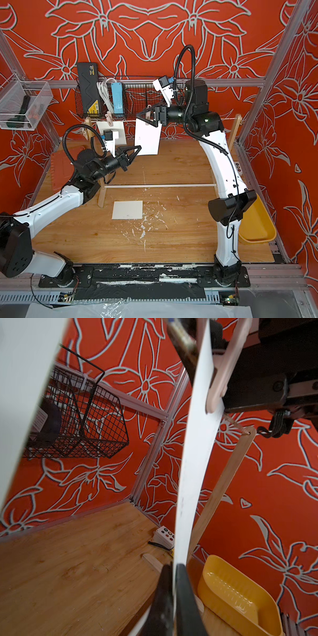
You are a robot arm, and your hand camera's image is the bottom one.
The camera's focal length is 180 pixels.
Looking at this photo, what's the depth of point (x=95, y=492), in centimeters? 68.1
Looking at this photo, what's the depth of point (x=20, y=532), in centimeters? 50.9
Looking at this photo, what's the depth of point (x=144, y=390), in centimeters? 60.4
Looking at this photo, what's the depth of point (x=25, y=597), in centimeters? 38.2
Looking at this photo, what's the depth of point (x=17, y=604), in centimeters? 36.7
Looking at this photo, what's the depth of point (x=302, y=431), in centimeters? 52.9
